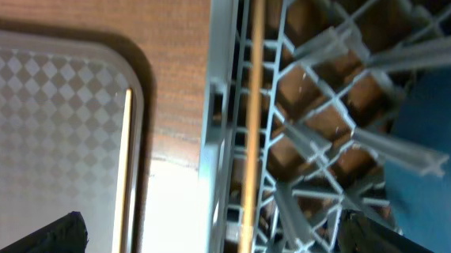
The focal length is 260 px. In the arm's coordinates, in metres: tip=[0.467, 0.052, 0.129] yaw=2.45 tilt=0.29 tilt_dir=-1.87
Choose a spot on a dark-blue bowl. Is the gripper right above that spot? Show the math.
Dark-blue bowl: pixel (428, 208)
Where the gripper would land: (215, 195)
Gap right in the picture ~ 0.118 m
Gap up in the picture ~ -0.010 m
Picture right, in the arm's axes = (cos(yaw), sin(yaw)) = (cos(2.45), sin(2.45)) = (-0.770, 0.638)
Picture up, in the arm's axes = (-sin(yaw), cos(yaw)) = (-0.638, -0.770)
Move = gap right * picture right + gap up * picture up = 0.118 * (-0.770, 0.638) + (-0.010) * (-0.638, -0.770) = (-0.084, 0.083) m
New position = tip + move = (0.467, 0.052) + (-0.084, 0.083) = (0.383, 0.135) m
Distance to move = sqrt((-0.084)**2 + 0.083**2) = 0.118 m
Lined up (within 0.02 m)? 0.118 >= 0.02, so no
